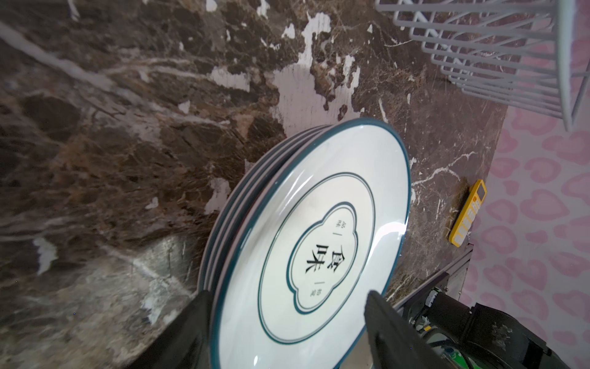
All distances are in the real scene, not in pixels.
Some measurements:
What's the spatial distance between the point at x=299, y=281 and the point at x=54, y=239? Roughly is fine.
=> about 5 inches
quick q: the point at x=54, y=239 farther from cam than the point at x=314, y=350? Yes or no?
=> no
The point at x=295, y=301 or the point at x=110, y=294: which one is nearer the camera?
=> the point at x=110, y=294
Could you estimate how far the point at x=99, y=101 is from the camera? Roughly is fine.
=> about 4 inches
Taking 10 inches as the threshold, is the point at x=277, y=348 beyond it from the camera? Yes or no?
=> no
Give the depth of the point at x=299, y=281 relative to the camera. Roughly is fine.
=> about 6 inches
